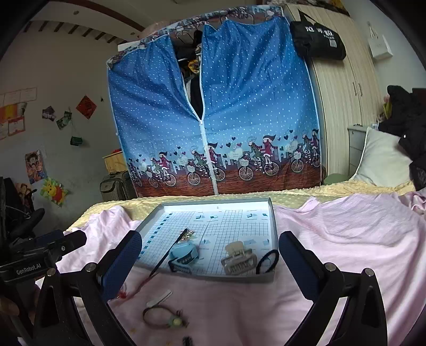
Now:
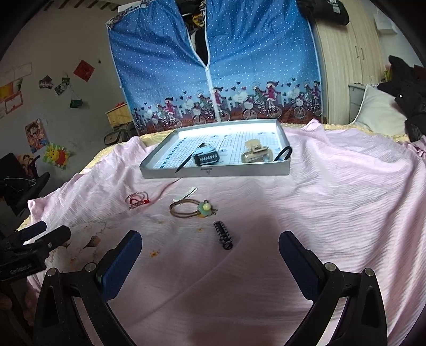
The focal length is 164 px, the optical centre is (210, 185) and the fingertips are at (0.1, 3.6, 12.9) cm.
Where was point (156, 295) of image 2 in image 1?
out of view
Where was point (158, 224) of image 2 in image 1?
[130, 332]
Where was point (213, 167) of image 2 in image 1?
[191, 271]
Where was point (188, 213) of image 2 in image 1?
[159, 325]
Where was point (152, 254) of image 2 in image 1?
out of view
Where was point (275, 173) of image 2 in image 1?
[256, 281]
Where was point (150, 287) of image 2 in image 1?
out of view
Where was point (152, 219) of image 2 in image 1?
[126, 323]
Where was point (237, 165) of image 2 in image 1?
[215, 274]
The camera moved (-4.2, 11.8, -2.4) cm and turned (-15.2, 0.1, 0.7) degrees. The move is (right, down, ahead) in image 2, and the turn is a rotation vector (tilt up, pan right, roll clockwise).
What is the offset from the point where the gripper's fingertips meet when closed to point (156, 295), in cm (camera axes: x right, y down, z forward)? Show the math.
Match in image 1: out of view, so can't triangulate
Depth ≈ 13.2 cm
Right of the camera ≈ -5.4 cm
Down from the camera ≈ 11.2 cm
From the fingertips = (right, down, depth) - fingertips = (-5.4, 11.2, 13.2) - (0.1, 3.6, 12.9) = (-5.5, 7.6, 0.3) cm
Between the fingers? no
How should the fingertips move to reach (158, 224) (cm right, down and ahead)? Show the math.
Match in image 1: (130, 332)
Lens distortion: too large to triangulate
Depth ≈ 22.2 cm
Right of the camera ≈ -7.5 cm
Down from the camera ≈ 5.6 cm
From the fingertips = (right, down, depth) - fingertips = (-7.5, 5.6, 22.2) - (0.1, 3.6, 12.9) = (-7.6, 2.0, 9.3) cm
Between the fingers? no
